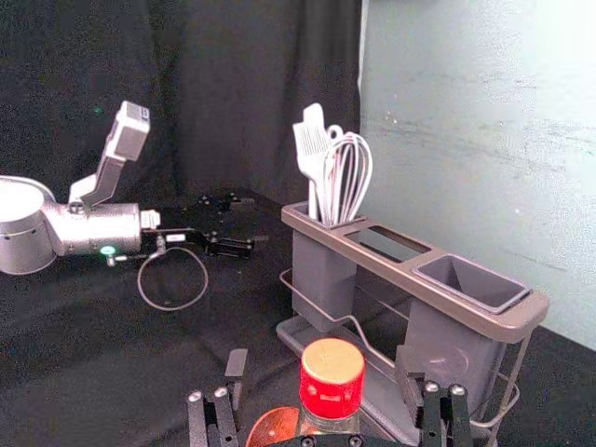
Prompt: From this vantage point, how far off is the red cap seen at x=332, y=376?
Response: 15.6 centimetres

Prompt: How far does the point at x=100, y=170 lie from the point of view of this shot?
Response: 35.9 centimetres

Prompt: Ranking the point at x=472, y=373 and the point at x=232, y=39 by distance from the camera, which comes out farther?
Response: the point at x=232, y=39

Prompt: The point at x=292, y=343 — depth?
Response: 40.3 centimetres

